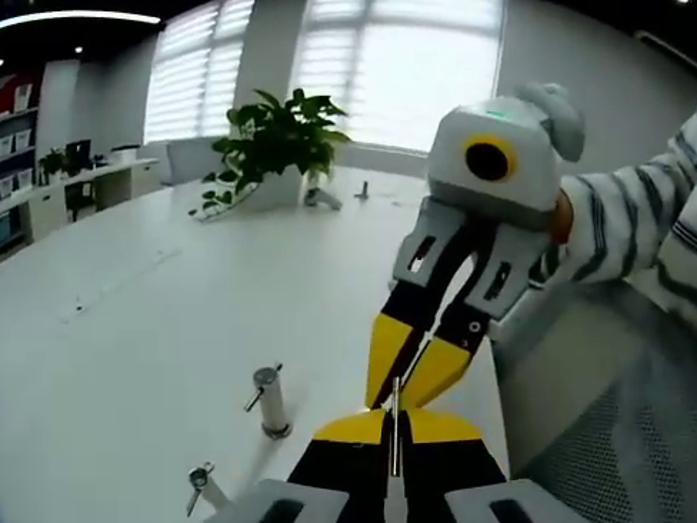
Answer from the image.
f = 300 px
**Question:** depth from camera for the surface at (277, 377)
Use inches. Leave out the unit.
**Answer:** 8.0

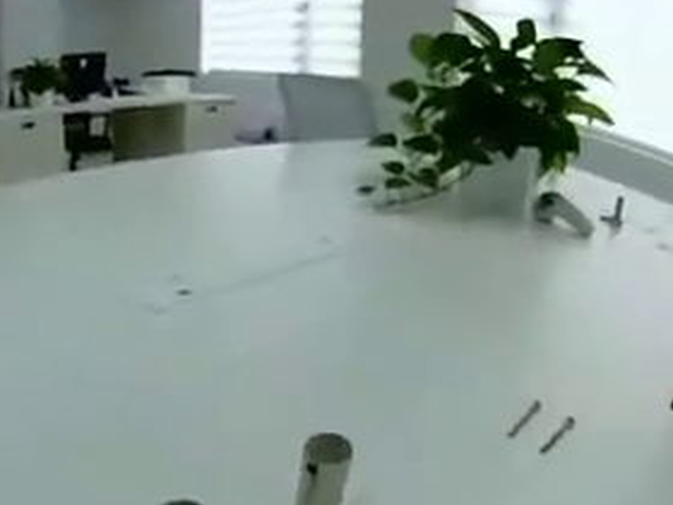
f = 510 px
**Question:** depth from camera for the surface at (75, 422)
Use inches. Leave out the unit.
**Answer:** 10.3

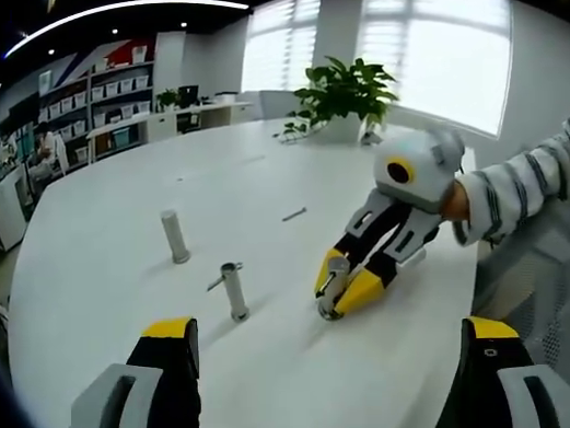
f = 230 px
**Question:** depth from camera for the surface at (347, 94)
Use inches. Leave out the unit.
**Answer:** 31.3

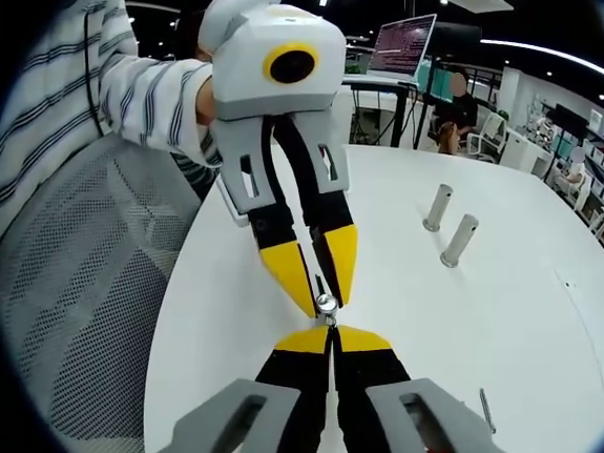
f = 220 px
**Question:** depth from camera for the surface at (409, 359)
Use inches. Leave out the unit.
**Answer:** 5.6

